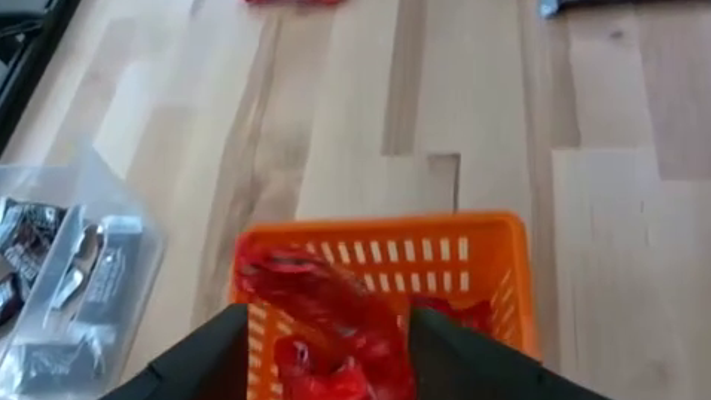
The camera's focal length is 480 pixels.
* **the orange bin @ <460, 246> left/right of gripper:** right
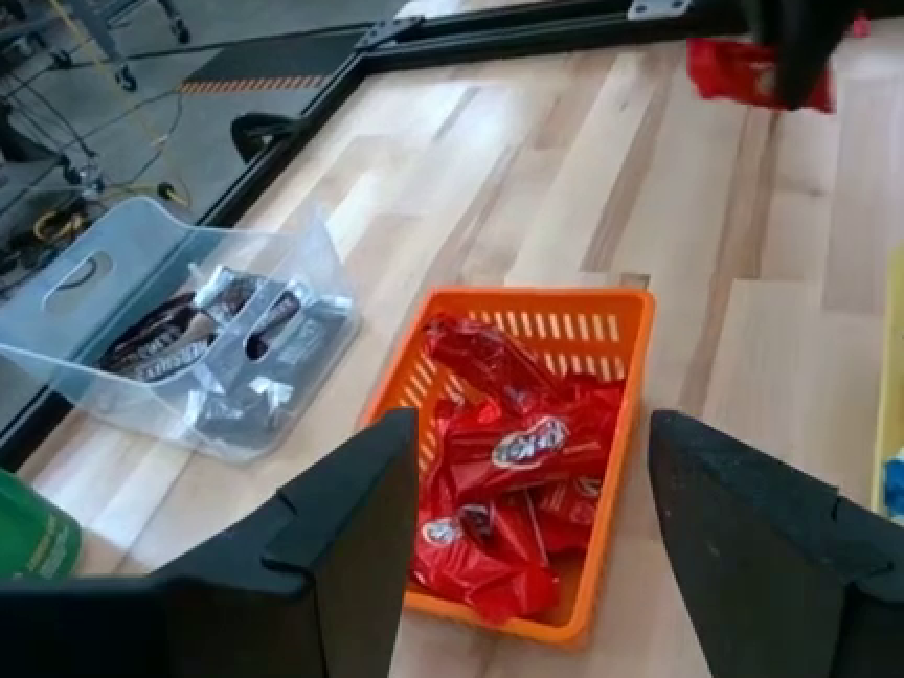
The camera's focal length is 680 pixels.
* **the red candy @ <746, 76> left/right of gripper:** right
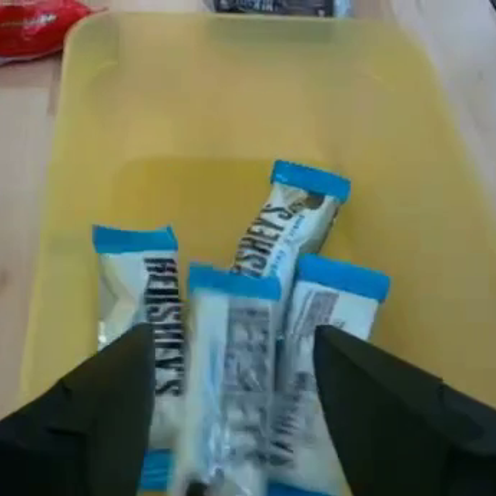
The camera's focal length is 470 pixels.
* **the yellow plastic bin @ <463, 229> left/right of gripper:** right
